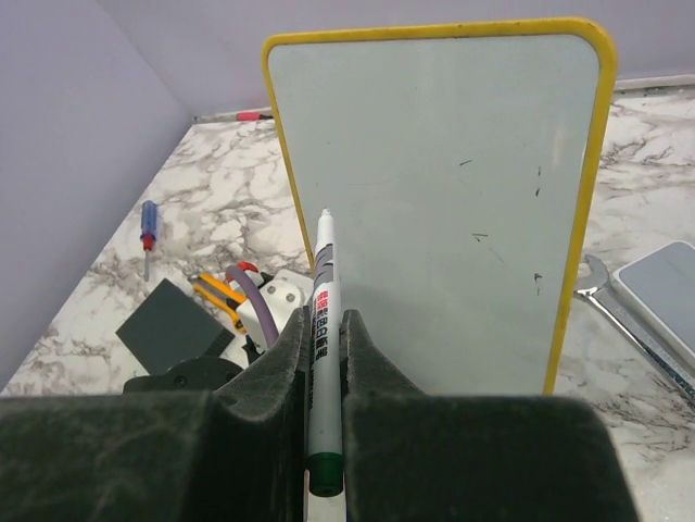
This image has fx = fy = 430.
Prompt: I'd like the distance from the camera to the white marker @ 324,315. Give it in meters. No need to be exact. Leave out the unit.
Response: 0.14

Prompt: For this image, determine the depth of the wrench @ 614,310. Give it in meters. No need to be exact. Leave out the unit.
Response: 0.38

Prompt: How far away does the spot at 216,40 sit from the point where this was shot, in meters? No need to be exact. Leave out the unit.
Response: 0.72

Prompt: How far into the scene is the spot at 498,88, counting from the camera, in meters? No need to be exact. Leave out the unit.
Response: 0.20

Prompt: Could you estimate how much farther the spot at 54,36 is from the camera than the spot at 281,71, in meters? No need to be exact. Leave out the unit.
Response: 0.41

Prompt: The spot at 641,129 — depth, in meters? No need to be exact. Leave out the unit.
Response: 0.48

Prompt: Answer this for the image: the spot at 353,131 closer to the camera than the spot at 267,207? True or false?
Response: true

